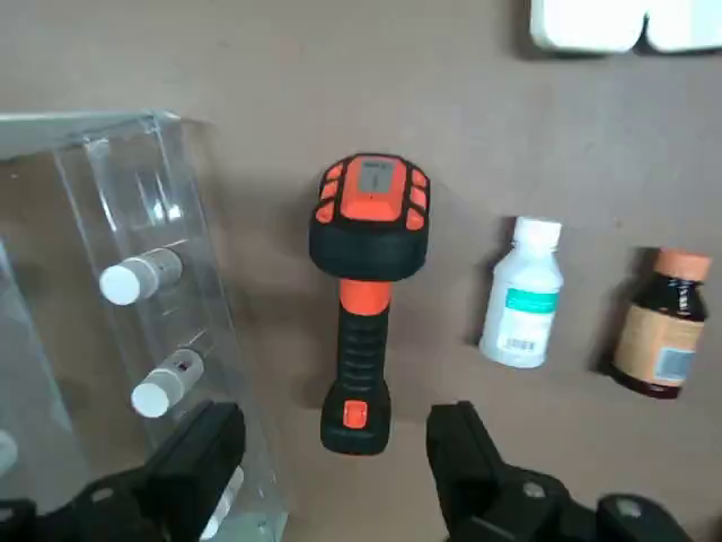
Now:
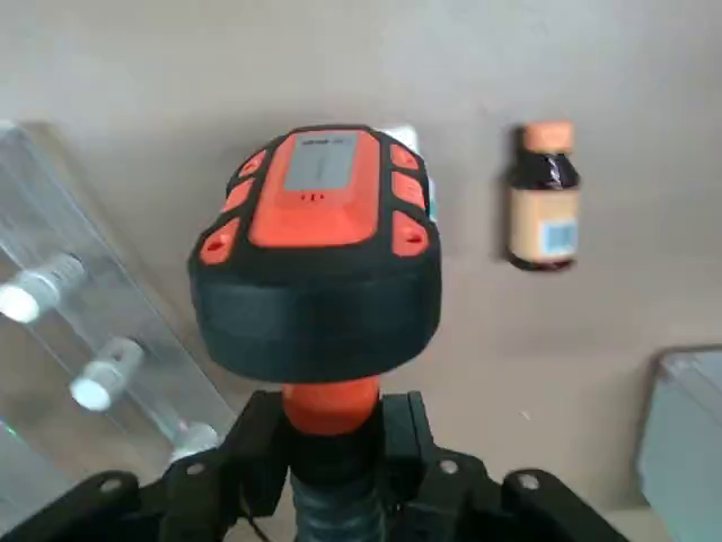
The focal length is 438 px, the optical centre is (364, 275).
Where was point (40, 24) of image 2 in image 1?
[239, 41]
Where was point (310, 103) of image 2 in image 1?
[460, 173]
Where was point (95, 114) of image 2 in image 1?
[254, 128]
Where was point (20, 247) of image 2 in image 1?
[128, 230]
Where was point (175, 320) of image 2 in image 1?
[249, 343]
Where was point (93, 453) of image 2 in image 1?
[105, 461]
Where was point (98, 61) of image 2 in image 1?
[277, 84]
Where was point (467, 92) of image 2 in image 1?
[610, 203]
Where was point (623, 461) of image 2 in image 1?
out of view
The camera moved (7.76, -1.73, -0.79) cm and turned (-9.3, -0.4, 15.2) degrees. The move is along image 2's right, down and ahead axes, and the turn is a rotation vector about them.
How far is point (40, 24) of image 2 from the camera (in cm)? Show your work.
In image 1: (239, 41)
Lens distortion: small
With the camera's turn undone = (239, 41) rotated by (9.3, 0.4, -15.2) degrees = (157, -11)
Parallax in x = 157 − 40 = 117 px
Pixels from centre = 157 − 364 = -207 px
Depth = (focal length × move right − pixels from centre × move ahead) ÷ parallax = (438 × 7.76 − (-207) × (-0.79)) ÷ 117 = (3398.88 − 163.53) ÷ 117 = 3235.35 ÷ 117 = 27.7 cm
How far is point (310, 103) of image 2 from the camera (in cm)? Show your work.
In image 1: (460, 173)
Lens distortion: small
With the camera's turn undone = (460, 173) rotated by (9.3, 0.4, -15.2) degrees = (427, 71)
Parallax in x = 427 − 310 = 117 px
Pixels from centre = 427 − 364 = 63 px
Depth = (focal length × move right − pixels from centre × move ahead) ÷ parallax = (438 × 7.76 − 63 × (-0.79)) ÷ 117 = (3398.88 − (-49.77)) ÷ 117 = 3448.65 ÷ 117 = 29.5 cm
